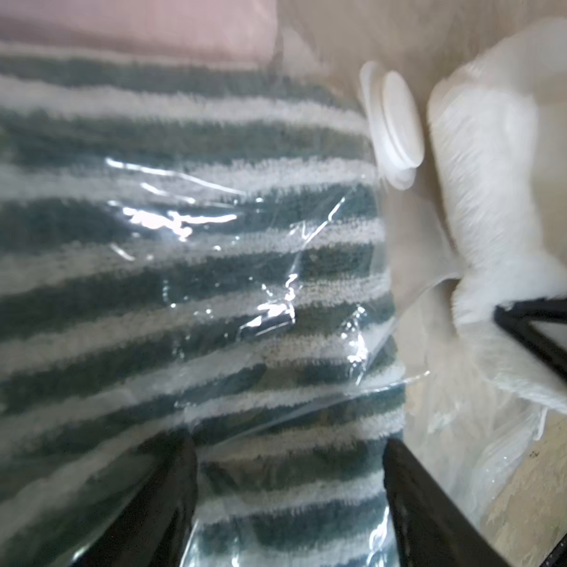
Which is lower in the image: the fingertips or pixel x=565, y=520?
In the image, pixel x=565, y=520 appears lower than the fingertips.
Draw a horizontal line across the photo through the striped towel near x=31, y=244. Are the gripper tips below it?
Yes.
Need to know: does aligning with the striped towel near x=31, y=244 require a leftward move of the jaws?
Yes
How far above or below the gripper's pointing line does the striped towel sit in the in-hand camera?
Relative to where the jaws point in the wrist view, the striped towel is 6.4 centimetres up.
